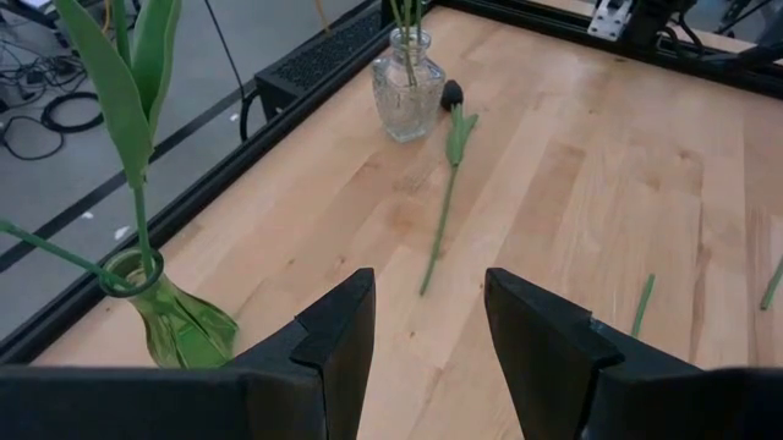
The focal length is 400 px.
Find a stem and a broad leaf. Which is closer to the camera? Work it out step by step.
Stem: at (449, 188), depth ~ 46.2 cm
Broad leaf: at (104, 65), depth ~ 16.6 cm
Comparison: 16.6 < 46.2
Answer: broad leaf
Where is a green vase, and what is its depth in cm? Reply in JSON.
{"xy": [191, 330], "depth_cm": 29.4}
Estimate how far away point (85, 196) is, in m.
1.536
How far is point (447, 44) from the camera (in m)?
0.666
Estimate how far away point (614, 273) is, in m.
0.401
